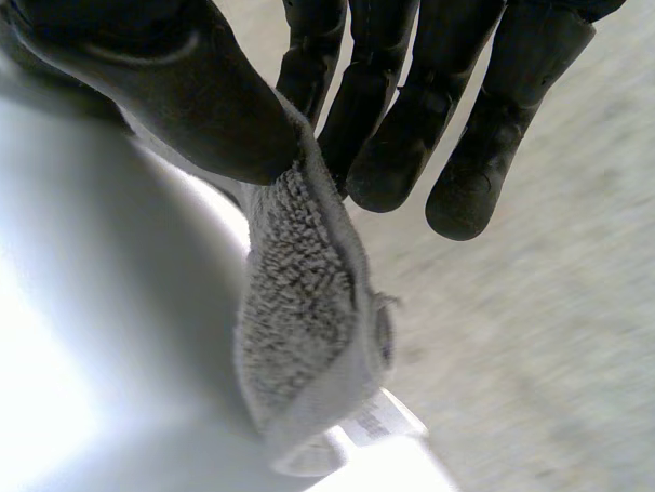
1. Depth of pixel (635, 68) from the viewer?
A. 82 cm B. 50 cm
B.
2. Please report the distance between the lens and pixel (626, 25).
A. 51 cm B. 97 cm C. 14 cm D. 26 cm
A.
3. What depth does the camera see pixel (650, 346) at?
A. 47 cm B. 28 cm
A.
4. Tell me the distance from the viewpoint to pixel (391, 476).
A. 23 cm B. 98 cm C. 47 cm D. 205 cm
C.
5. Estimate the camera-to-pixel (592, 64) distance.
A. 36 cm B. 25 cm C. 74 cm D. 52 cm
D.
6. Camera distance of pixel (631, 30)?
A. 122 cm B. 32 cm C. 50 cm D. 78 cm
C.
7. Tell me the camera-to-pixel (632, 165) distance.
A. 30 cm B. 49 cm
B.
